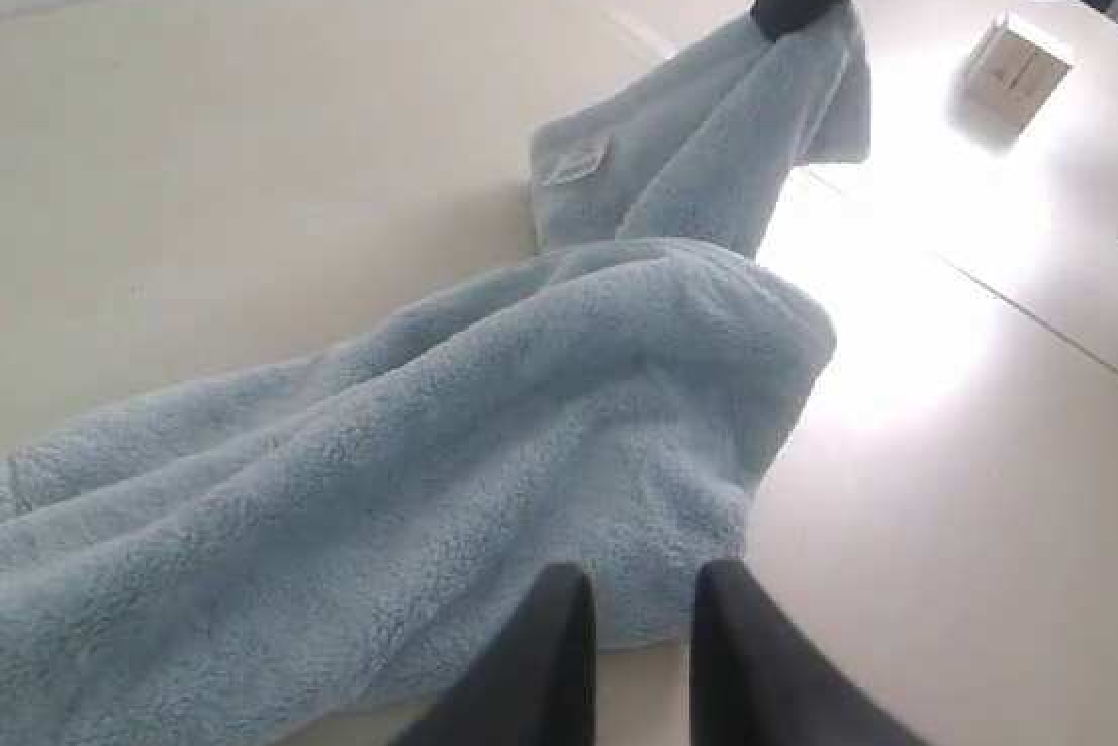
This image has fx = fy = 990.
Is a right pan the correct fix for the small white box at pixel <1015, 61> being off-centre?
yes
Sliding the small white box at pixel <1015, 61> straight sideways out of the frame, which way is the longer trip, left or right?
left
